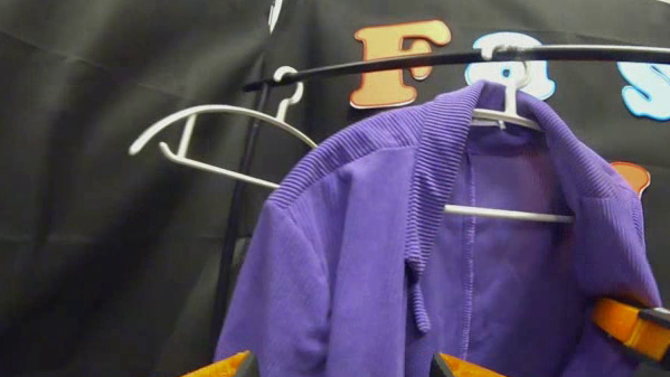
<question>Which is the more distant of pixel (137, 192) and the purple corduroy jacket at pixel (364, 285)?</question>
<answer>pixel (137, 192)</answer>
<question>Is pixel (92, 145) nearer to the camera than the black upright post at pixel (229, 250), or the other way round?</question>
<answer>black upright post at pixel (229, 250)</answer>
<question>Depth of pixel (629, 21) from the viewer, in inches? Digits only.</question>
<answer>24.3</answer>
<question>Is pixel (81, 276) farther from the camera than pixel (521, 115), or is it the other way around?</question>
<answer>pixel (81, 276)</answer>
<question>Give me the depth of pixel (502, 99). (Unit: inches) Digits only.</question>
<answer>11.2</answer>
<question>Give me the range from the camera to pixel (320, 356). (Unit: inches) Digits only.</question>
<answer>8.6</answer>
